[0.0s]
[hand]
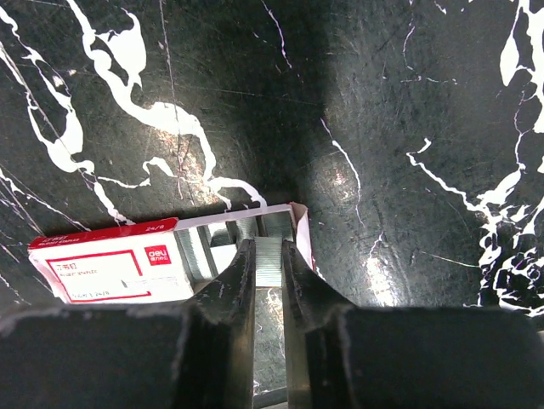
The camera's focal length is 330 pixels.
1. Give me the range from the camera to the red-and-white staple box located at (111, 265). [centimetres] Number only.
14.9
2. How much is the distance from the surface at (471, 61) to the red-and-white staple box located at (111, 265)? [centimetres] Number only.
16.9
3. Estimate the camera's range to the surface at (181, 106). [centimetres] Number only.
12.8
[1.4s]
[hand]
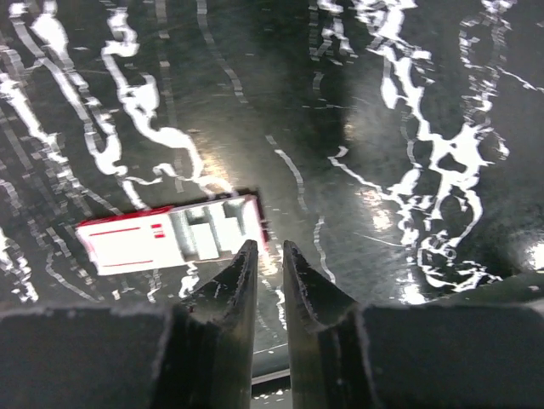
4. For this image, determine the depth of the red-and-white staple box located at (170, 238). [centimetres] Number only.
21.7
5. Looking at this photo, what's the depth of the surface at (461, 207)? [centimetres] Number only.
19.9
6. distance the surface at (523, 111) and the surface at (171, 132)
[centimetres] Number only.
19.7
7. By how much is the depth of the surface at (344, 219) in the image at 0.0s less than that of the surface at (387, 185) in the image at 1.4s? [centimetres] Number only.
4.7
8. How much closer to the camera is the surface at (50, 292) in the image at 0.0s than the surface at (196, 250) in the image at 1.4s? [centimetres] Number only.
4.9
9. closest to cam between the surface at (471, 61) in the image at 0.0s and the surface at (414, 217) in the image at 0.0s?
surface at (471, 61) in the image at 0.0s
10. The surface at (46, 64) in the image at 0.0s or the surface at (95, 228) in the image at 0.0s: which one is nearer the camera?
surface at (46, 64) in the image at 0.0s
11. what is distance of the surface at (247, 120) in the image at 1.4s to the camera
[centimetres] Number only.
19.4
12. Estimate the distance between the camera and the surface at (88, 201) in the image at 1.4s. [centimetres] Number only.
22.7
